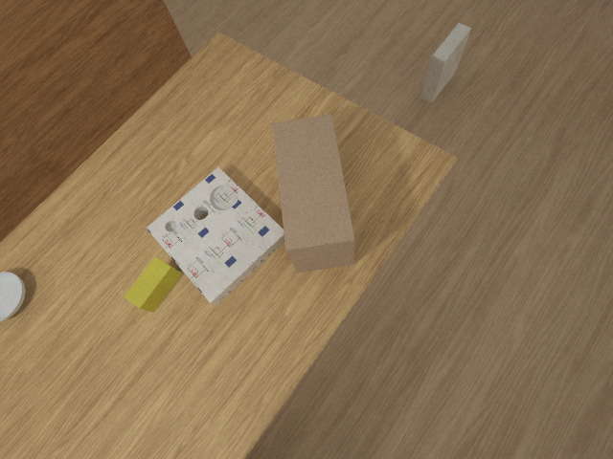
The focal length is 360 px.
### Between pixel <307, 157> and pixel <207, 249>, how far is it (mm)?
215

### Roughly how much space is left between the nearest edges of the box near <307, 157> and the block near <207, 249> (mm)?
7

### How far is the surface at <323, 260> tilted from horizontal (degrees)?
90

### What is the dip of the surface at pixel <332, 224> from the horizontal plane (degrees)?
0

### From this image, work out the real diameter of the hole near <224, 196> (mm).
49

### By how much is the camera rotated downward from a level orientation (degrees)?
68

